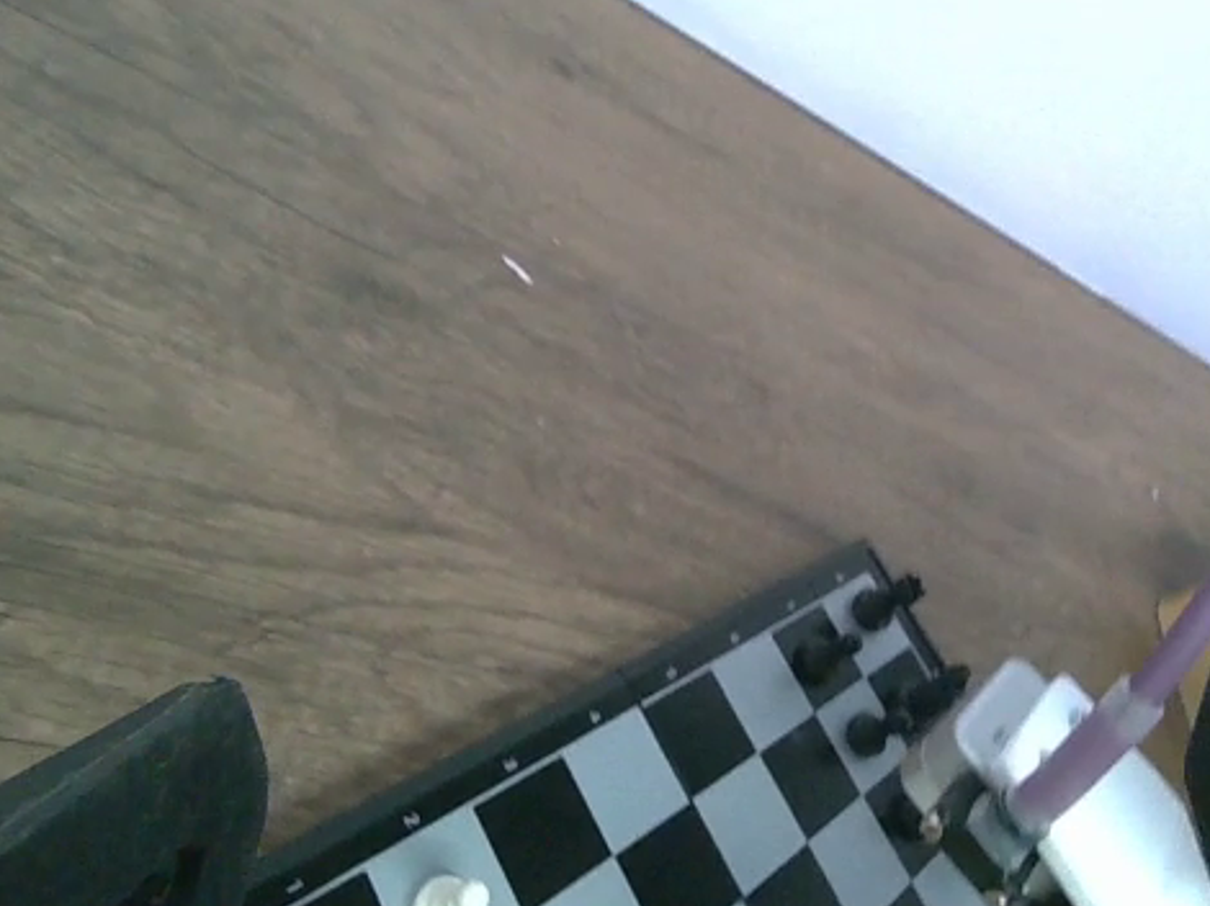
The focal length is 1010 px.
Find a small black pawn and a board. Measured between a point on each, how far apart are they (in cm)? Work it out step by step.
Small black pawn: pixel (874, 606), depth ≈ 39.0 cm
Board: pixel (686, 824), depth ≈ 30.4 cm
Difference across the image ≈ 8.4 cm
Depth difference = 39.0 - 30.4 = 8.6 cm
Total distance = √(difference across the image² + depth difference²) = √(8.4² + 8.6²) = 12.0 cm
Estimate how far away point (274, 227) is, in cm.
35.4
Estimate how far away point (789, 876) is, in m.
0.314
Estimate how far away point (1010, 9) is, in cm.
60.8
